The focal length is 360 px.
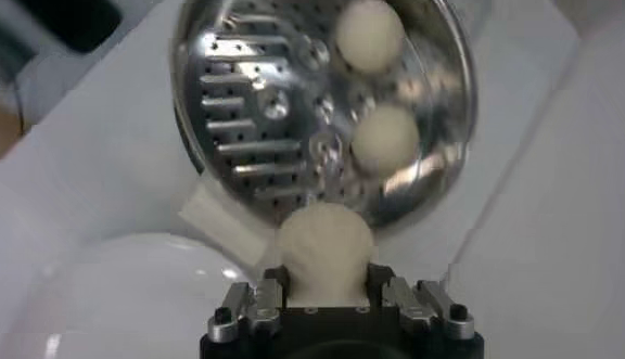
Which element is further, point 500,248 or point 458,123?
point 500,248

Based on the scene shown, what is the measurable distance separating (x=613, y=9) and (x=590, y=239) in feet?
1.844

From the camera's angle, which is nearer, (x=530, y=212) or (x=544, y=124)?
(x=530, y=212)

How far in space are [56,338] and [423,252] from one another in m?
0.516

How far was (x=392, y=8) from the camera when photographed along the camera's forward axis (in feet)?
1.342

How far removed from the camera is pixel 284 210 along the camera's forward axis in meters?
0.370

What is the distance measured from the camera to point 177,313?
1.496 ft

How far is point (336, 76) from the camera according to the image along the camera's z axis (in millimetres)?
398

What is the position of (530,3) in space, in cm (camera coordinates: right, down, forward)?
(42.0, -33.9, 69.6)

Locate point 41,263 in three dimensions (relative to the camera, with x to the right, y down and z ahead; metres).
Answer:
(-0.328, 0.101, 0.425)

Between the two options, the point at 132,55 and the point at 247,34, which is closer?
the point at 247,34

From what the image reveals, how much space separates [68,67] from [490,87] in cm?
96.8

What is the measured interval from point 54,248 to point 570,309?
0.634m

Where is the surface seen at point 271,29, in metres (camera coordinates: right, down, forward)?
(-0.043, -0.158, 0.383)

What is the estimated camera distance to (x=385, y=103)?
0.408 m

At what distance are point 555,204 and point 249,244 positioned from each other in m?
0.458

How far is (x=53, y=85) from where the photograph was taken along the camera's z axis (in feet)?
2.889

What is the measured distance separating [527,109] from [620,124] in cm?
16.8

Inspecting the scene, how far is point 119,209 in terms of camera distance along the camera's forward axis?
1.498 ft

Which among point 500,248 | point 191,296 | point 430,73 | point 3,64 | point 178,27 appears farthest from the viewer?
point 3,64

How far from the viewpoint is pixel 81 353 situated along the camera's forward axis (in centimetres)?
41.9

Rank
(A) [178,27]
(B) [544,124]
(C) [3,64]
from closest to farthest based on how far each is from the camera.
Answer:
(A) [178,27], (B) [544,124], (C) [3,64]

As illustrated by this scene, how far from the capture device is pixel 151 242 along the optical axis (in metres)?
0.442
